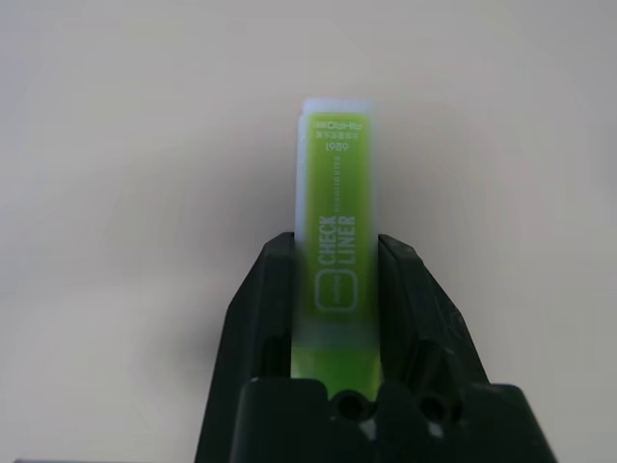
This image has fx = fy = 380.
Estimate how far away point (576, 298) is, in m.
0.112
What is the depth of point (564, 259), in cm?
11.5
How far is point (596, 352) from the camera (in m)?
0.109
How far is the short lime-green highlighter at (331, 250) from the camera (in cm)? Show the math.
Physical span ≈ 2.1 cm
Edge pixels: (297, 250), (376, 250)
Span in pixels = 376 − 297 = 79 px
Distance = focal length × physical span ÷ span in pixels = 380 × 2.1 ÷ 79 = 10.1 cm
